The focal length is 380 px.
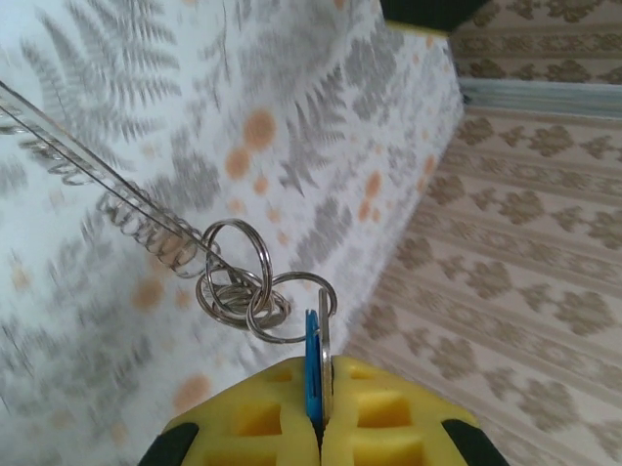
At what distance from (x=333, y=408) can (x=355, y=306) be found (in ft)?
1.915

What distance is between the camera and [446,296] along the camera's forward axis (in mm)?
646

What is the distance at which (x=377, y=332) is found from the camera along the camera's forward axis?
67.3cm

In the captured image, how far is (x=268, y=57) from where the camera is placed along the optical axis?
36.4 cm

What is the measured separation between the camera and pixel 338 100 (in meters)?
0.458

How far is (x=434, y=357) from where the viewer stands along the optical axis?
0.612m

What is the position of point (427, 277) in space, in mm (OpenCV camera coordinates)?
(207, 80, 675)

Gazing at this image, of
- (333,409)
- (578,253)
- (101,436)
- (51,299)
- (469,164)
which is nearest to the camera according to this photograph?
(333,409)

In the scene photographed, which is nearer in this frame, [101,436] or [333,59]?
[101,436]

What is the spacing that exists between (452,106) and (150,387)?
657 mm

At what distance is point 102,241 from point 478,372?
0.541 metres

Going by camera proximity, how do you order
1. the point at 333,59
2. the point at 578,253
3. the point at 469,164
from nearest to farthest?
the point at 333,59, the point at 578,253, the point at 469,164

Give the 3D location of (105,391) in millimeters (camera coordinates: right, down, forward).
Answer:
(-183, 141, 338)

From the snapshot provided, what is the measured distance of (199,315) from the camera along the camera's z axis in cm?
39.4

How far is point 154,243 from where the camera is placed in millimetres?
333

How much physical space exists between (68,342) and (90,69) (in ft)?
0.680

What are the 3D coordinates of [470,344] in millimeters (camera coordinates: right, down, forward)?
(252, 175, 596)

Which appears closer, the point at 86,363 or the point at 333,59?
the point at 86,363

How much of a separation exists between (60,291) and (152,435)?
0.198 meters

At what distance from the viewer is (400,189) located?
2.093 feet

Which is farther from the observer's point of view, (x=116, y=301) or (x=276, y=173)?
(x=276, y=173)

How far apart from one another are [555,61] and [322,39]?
474 mm

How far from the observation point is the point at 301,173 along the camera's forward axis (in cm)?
44.7
